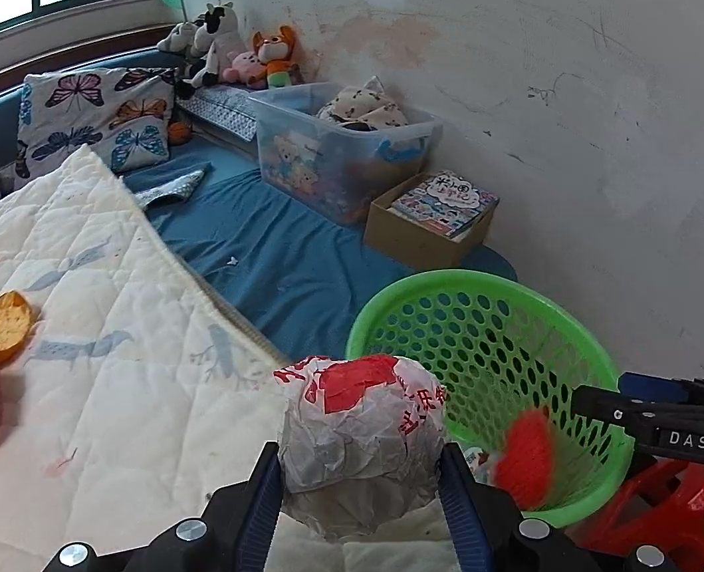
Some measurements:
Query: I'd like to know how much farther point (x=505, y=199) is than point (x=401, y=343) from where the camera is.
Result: 50.9 centimetres
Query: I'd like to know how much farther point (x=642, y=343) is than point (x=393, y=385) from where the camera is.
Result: 66.4 centimetres
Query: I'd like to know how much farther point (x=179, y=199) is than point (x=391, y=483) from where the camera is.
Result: 89.6 centimetres
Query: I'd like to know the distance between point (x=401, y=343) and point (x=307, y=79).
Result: 112.5 centimetres
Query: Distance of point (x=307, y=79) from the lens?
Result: 123.5 centimetres
